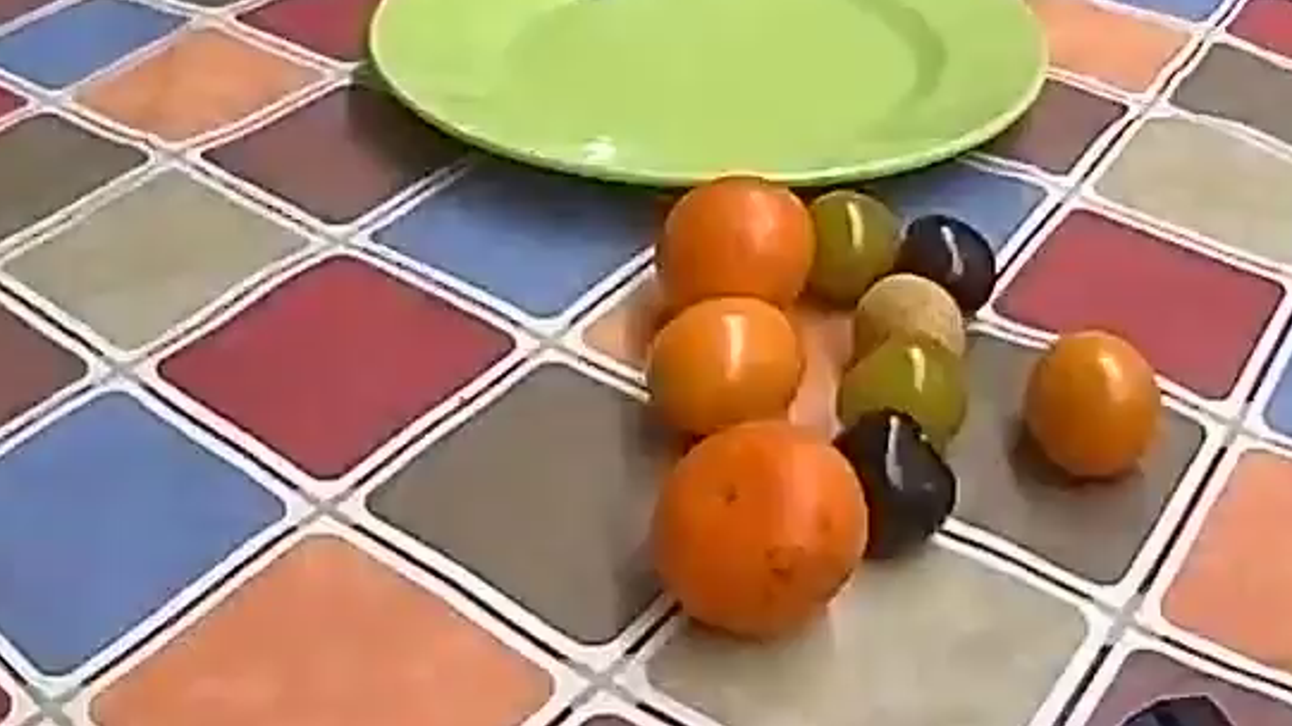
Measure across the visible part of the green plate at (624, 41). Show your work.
True size ~ 21.7 cm
Opposite edges: (368, 45), (1042, 45)
Size in pixels = 1042 - 368 = 674 px
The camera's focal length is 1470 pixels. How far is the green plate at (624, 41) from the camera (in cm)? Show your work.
Depth = focal length * true size / size in pixels = 1470 * 21.7 / 674 = 47.3 cm
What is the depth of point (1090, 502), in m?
0.300
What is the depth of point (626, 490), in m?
0.312
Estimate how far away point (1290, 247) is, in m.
0.377
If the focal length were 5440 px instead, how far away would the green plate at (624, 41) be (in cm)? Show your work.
Depth = focal length * true size / size in pixels = 5440 * 21.7 / 674 = 175.1 cm
